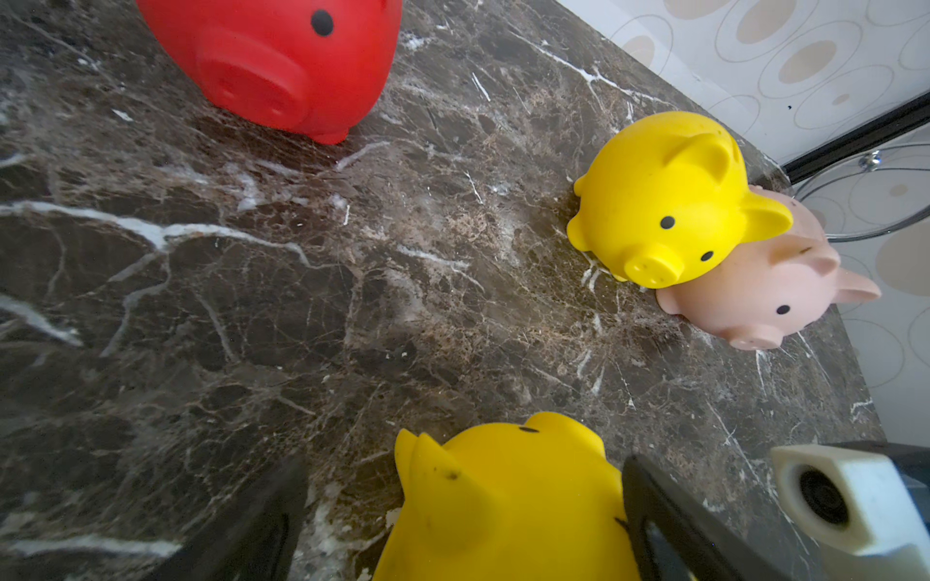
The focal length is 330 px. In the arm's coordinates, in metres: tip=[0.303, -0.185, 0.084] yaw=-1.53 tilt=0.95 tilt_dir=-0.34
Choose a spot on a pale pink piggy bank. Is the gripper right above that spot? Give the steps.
Pale pink piggy bank: at (780, 279)
Going straight down, the gripper lands at: (390, 456)
Offset right in the image ≈ 0.237 m
Offset up in the image ≈ 0.098 m
Image right, in the arm's axes = (cos(yaw), sin(yaw)) = (cos(-1.53), sin(-1.53)) = (0.041, -0.999)
Image up, in the arm's axes = (-sin(yaw), cos(yaw)) = (0.999, 0.041)
Move = offset right × image right + offset up × image up = 0.237 × (0.041, -0.999) + 0.098 × (0.999, 0.041) = (0.108, -0.233) m
Target = tip + move = (0.303, -0.185) + (0.108, -0.233) = (0.411, -0.418) m
Distance to move = √(0.108² + (-0.233)²) = 0.257 m
Lined up (within 0.02 m)? 0.257 ≥ 0.02, so no
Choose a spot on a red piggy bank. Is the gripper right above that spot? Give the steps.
Red piggy bank: at (288, 63)
Going straight down, the gripper lands at: (390, 456)
Offset right in the image ≈ -0.068 m
Offset up in the image ≈ 0.130 m
Image right, in the arm's axes = (cos(yaw), sin(yaw)) = (cos(-1.53), sin(-1.53)) = (0.041, -0.999)
Image up, in the arm's axes = (-sin(yaw), cos(yaw)) = (0.999, 0.041)
Move = offset right × image right + offset up × image up = -0.068 × (0.041, -0.999) + 0.130 × (0.999, 0.041) = (0.127, 0.073) m
Target = tip + move = (0.303, -0.185) + (0.127, 0.073) = (0.430, -0.112) m
Distance to move = √(0.127² + 0.073²) = 0.146 m
Lined up (within 0.02 m)? 0.146 ≥ 0.02, so no
